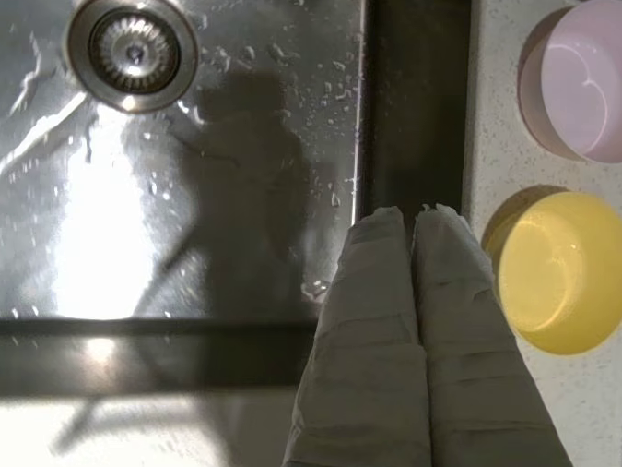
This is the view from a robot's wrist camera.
1. Camera-to-counter strip near <585, 393> range, in cm?
~45.4 centimetres
2. The counter strip near <585, 393> and the sink floor near <217, 70>: distance, in cm?
~46.0 centimetres
3. Tell me the distance from the viewpoint to the sink floor near <217, 70>. Answer in cm.
~62.0 centimetres
4. How far is pixel <110, 195> from where the picture was taken, in cm?
~59.0 centimetres
5. How far does the camera sit from pixel <279, 35>, in cm?
~63.6 centimetres
